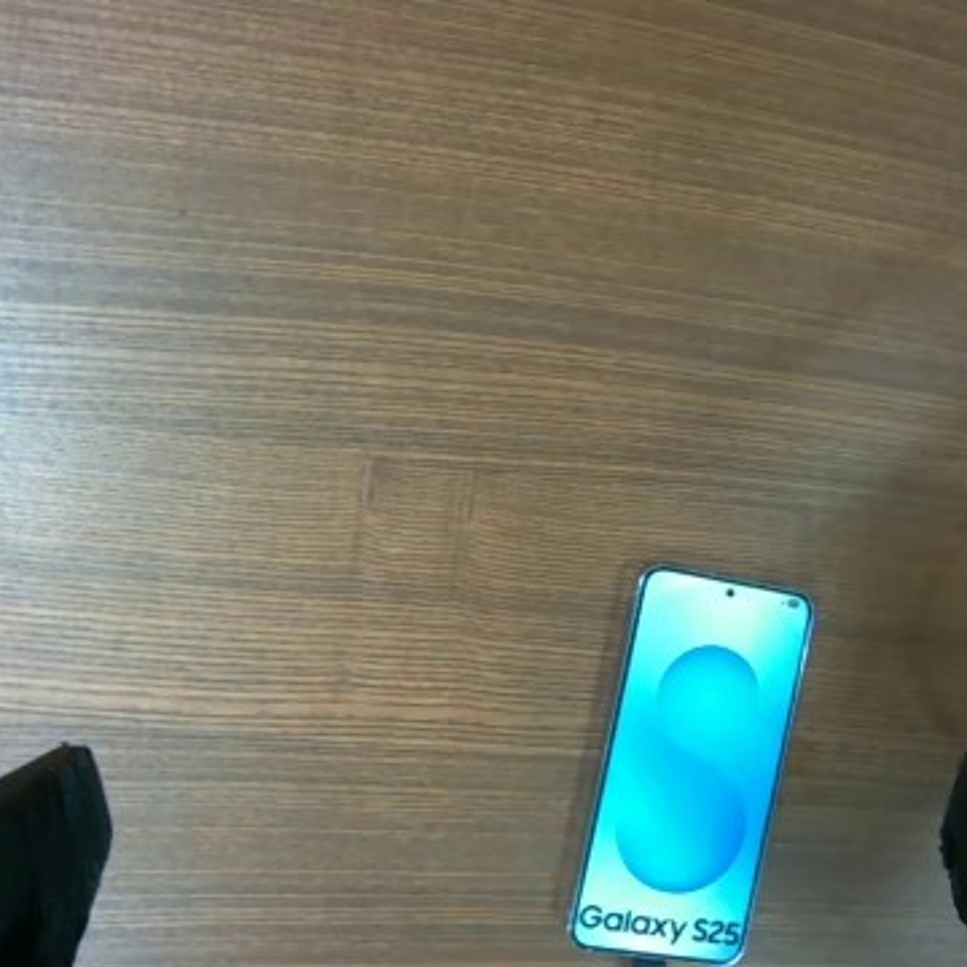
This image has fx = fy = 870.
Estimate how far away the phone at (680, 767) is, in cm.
34.4
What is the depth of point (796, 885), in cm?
34.5
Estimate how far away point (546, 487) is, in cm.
32.4
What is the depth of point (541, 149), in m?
0.32
